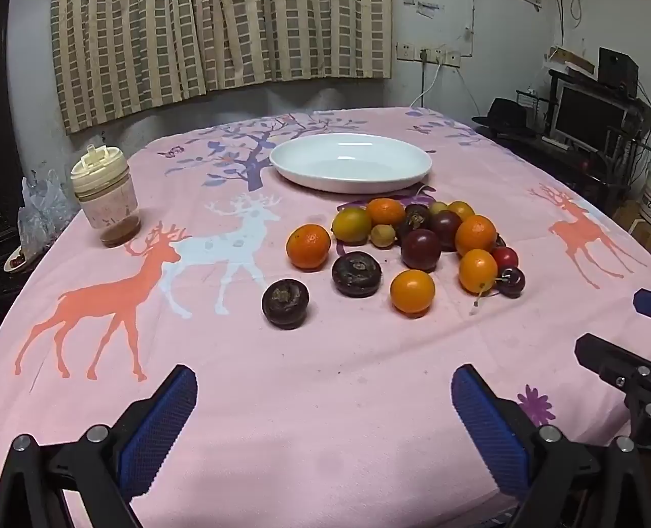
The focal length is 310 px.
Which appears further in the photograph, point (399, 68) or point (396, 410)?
point (399, 68)

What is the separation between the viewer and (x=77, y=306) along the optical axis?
10.09 inches

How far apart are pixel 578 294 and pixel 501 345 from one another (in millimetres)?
145

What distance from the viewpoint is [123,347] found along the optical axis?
0.717 feet

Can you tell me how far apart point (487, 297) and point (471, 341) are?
0.070m

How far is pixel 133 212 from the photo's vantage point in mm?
366

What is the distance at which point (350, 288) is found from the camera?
259 mm

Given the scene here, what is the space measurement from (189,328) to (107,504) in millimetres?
213

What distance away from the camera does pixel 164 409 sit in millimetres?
80

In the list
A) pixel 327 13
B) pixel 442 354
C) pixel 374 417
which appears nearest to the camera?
pixel 374 417

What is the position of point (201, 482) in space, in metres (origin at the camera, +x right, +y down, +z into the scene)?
(-0.071, 0.123, 0.135)

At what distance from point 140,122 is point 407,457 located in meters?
1.469

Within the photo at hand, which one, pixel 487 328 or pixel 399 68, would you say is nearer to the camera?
pixel 487 328

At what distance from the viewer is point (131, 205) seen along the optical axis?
13.74 inches

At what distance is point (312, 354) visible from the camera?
0.713 ft

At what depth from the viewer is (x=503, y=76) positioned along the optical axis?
123.4 centimetres

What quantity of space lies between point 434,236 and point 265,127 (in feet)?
2.034

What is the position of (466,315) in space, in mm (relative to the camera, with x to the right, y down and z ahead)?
(117, 41, 238)

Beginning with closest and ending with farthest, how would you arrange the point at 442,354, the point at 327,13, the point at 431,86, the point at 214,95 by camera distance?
the point at 442,354 → the point at 327,13 → the point at 214,95 → the point at 431,86

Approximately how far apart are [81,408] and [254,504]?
15.6cm

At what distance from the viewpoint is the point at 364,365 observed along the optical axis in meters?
0.198

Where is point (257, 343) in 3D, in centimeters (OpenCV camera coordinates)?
(-5.2, 6.0, 22.7)
